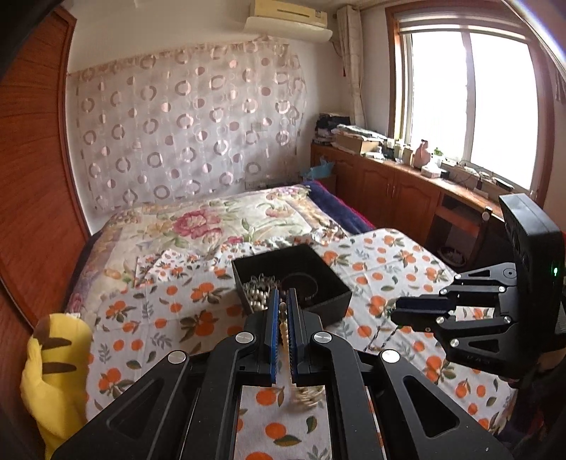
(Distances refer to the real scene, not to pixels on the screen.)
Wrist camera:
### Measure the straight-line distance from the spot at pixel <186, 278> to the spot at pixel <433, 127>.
206.3 cm

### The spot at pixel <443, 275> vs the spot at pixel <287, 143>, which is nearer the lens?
The spot at pixel <443, 275>

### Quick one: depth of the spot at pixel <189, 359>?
6.5 cm

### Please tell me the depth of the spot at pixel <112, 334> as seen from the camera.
23.8 cm

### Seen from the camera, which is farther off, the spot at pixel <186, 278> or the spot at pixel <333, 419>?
The spot at pixel <186, 278>

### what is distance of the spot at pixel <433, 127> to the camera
135.3 cm

